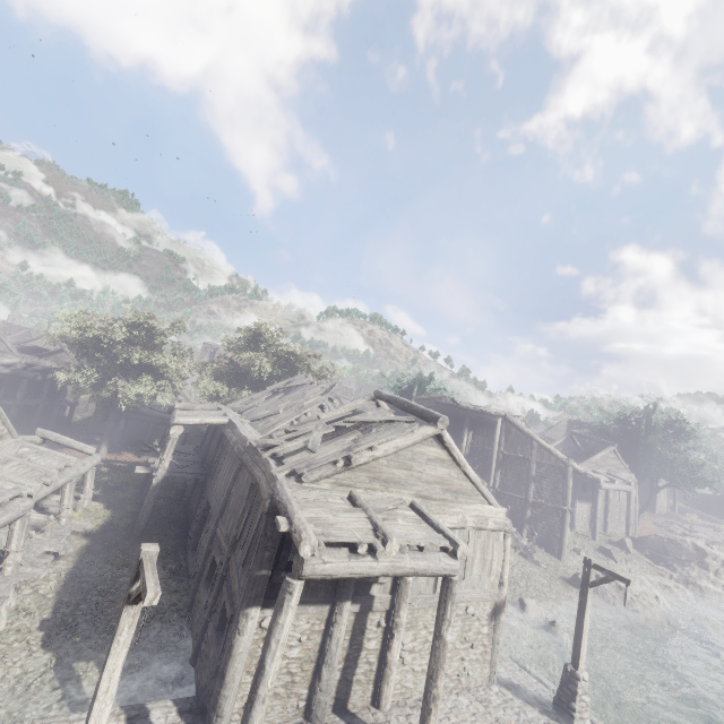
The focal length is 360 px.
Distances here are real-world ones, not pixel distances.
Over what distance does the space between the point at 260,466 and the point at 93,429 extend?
2825 cm

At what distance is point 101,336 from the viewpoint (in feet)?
77.3

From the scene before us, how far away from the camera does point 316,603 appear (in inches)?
387

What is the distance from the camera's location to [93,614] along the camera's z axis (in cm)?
1229

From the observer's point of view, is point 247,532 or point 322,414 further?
point 322,414

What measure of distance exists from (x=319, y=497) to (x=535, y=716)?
10.6 meters

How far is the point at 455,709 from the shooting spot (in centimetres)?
1123

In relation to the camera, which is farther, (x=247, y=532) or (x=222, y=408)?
(x=222, y=408)

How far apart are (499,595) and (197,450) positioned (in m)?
17.5

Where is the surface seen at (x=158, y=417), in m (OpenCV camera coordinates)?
(-18.51, 5.10, 33.00)

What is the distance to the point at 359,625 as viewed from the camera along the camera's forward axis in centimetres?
1050

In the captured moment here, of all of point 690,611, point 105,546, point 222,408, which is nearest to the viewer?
point 105,546

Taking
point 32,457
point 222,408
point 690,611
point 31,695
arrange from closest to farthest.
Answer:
point 31,695
point 32,457
point 222,408
point 690,611

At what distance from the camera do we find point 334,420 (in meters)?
13.6

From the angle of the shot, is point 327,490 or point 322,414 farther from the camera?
point 322,414

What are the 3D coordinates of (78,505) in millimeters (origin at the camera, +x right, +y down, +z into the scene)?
(-12708, 6418, 16234)

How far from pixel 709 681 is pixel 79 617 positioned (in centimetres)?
2698

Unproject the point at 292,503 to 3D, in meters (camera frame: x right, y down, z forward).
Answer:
(-1.66, 3.39, 8.64)

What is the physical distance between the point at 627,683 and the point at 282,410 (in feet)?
63.1

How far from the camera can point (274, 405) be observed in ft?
64.5

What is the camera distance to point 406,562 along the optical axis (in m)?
8.76

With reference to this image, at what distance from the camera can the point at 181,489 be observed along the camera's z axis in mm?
23125

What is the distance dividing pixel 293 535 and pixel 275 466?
10.3ft
